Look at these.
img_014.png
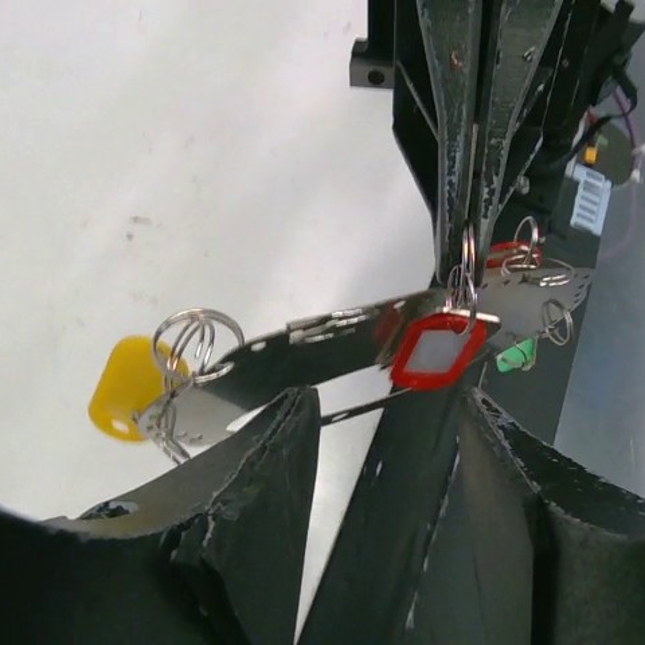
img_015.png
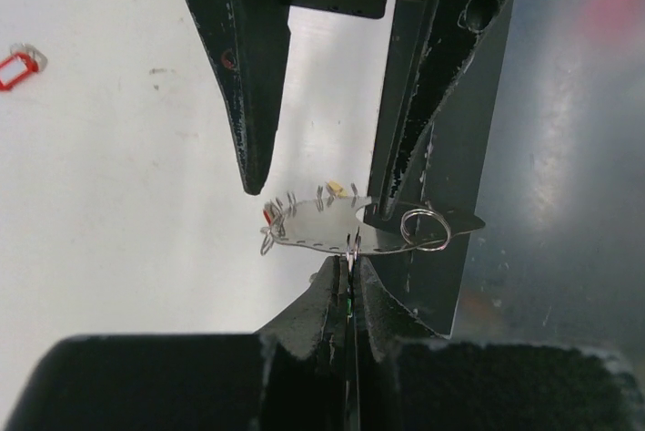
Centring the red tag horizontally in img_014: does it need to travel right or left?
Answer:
Left.
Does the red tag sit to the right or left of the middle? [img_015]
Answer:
Left.
